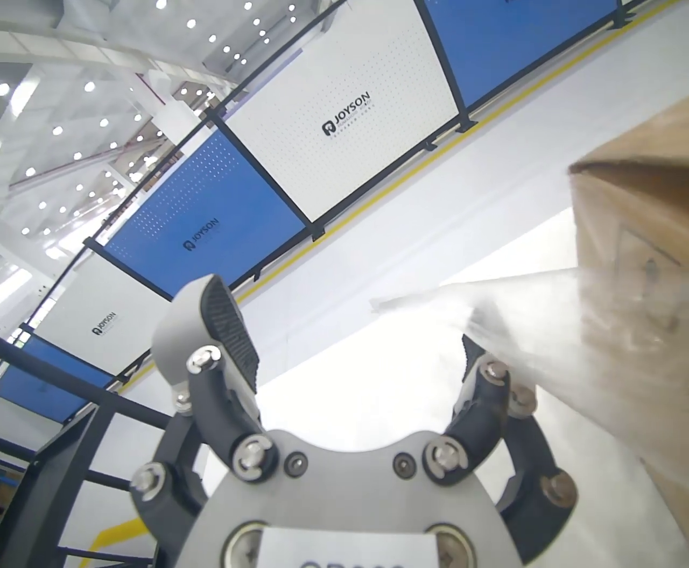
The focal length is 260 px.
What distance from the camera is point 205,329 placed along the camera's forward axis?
0.087 metres

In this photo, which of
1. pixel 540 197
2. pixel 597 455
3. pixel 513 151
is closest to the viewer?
pixel 597 455

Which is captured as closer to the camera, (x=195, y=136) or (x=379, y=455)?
(x=379, y=455)

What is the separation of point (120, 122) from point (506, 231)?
5.906 metres

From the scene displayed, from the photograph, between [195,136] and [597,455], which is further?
[195,136]

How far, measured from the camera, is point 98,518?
1.480 meters

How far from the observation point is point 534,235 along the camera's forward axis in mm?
252

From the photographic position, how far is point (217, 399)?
74mm

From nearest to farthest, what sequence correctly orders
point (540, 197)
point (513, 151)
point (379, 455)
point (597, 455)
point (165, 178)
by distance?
point (379, 455)
point (597, 455)
point (540, 197)
point (513, 151)
point (165, 178)

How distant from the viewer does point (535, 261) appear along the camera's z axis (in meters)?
0.235

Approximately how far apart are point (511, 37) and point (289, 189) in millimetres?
1934

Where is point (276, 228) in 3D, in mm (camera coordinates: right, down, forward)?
(-645, -489, 2229)

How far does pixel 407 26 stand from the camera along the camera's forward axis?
1.546 m

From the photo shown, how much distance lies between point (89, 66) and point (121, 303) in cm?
354.3

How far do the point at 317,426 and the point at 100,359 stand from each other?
3.482 metres

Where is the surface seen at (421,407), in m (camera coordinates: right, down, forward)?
(0.060, 0.106, 0.217)

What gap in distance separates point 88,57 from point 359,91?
3924mm

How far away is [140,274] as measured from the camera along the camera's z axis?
2.201 m

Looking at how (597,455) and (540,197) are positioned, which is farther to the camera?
(540,197)

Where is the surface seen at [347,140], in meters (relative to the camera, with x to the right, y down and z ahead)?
(-0.025, -1.086, 1.919)

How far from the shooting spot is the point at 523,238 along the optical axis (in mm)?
258

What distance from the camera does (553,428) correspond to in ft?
0.517

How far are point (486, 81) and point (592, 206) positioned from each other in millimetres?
2462
